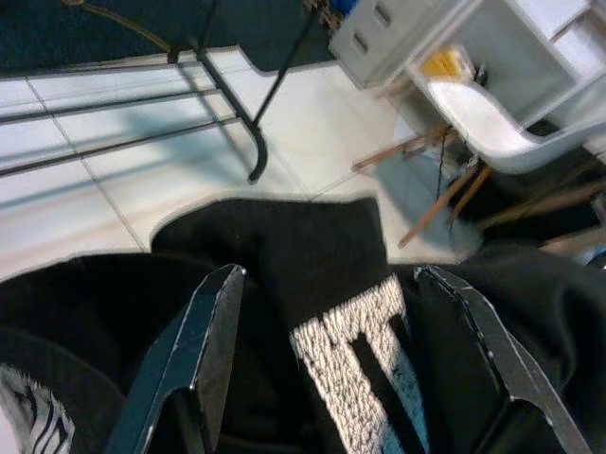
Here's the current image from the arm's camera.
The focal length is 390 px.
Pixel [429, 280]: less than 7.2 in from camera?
yes
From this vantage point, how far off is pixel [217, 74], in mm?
1060 mm
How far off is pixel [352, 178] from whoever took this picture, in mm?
1393 mm
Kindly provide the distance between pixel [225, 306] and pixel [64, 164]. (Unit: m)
0.995 m
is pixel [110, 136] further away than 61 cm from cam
yes
